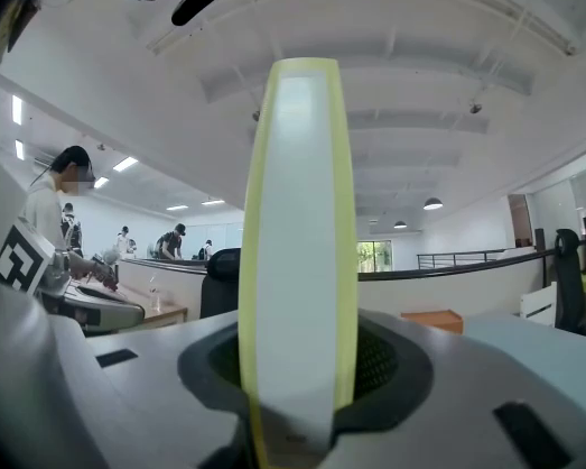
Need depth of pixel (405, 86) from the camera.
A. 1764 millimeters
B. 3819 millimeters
A

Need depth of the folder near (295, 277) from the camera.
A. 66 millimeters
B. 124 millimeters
A

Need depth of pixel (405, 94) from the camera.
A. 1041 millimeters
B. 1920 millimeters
B

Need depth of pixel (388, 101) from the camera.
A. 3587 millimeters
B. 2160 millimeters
B

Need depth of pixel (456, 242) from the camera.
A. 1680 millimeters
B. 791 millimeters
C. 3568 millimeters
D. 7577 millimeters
C

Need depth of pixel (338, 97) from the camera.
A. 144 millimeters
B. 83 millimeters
B

